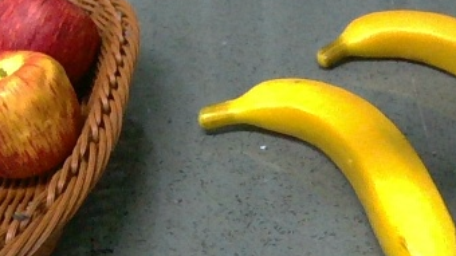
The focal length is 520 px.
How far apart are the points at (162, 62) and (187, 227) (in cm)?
18.4
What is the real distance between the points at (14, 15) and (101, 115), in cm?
11.1
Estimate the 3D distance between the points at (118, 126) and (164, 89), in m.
0.144
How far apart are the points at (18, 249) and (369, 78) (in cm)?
29.9
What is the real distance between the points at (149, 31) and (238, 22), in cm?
8.5
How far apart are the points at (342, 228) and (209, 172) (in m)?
0.089
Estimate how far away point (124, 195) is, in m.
0.318
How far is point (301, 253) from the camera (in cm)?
27.9
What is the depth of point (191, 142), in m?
0.355
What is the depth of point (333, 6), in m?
0.531
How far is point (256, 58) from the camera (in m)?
0.448
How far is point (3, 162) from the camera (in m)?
0.286
